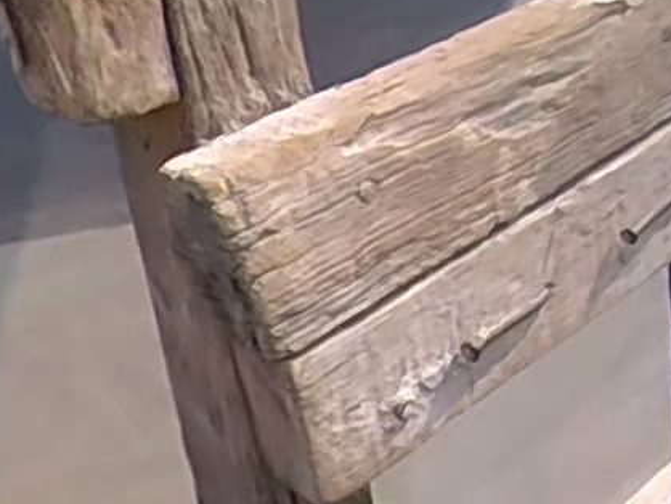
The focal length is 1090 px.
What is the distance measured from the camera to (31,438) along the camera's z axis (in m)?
0.559

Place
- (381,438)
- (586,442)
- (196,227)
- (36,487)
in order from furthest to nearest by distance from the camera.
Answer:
(586,442)
(36,487)
(381,438)
(196,227)

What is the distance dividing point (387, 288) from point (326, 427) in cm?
4.4

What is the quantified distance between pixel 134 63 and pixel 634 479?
86.4 cm

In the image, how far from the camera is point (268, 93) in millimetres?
323

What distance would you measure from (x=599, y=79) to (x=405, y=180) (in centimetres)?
8.8

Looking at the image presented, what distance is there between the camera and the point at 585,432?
3.238 ft

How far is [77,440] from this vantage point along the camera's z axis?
575 mm

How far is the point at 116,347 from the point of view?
55.8cm

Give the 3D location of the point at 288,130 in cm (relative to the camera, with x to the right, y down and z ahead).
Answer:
(-1.3, -3.4, 30.4)

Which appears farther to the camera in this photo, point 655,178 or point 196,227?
point 655,178

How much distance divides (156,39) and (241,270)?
66 mm

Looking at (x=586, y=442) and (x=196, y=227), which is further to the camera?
(x=586, y=442)

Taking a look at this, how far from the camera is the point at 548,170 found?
1.155ft

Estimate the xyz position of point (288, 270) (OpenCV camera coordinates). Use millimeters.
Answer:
(-13, 5, 295)

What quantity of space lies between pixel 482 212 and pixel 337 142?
0.059 metres

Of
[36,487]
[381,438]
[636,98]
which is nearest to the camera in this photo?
[381,438]

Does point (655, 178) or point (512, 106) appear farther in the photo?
point (655, 178)

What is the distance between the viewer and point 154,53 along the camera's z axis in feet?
0.974

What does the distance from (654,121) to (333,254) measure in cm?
14.8

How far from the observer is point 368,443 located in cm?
32.9

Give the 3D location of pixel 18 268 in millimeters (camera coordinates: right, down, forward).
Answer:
(-141, 8, 499)

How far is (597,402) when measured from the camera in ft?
3.208
